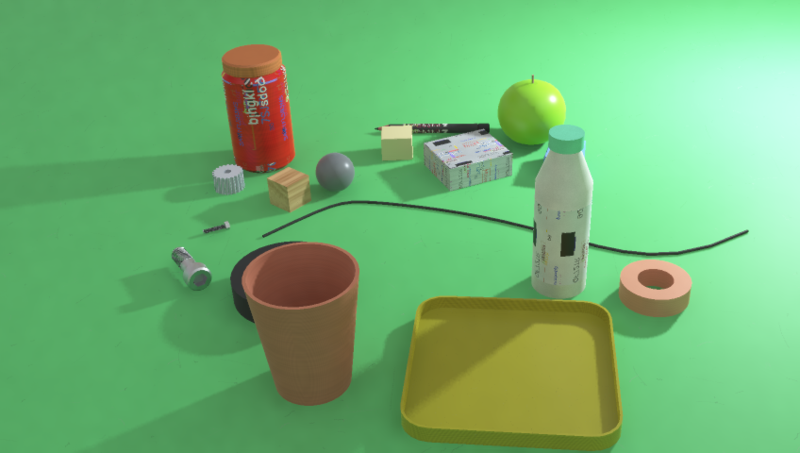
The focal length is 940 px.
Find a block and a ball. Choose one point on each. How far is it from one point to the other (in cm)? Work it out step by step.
Block: at (396, 142), depth ≈ 108.4 cm
Ball: at (335, 172), depth ≈ 101.3 cm
Difference across the image ≈ 7.6 cm
Depth difference = 108.4 − 101.3 = 7.1 cm
Total distance = √(difference across the image² + depth difference²) = √(7.6² + 7.1²) = 10.4 cm
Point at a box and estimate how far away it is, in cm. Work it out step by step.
Location: (467, 159)
Edge pixels: (429, 169), (507, 149)
Apparent size = √((507 − 429)² + (169 − 149)²) = 81 px
Physical size ≈ 8.9 cm
Depth = focal length × physical size ÷ apparent size = 940 × 8.9 ÷ 81 = 103.3 cm
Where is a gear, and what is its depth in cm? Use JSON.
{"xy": [228, 179], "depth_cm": 103.5}
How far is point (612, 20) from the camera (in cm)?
145.2
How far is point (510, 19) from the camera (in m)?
1.475
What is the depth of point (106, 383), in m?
0.786
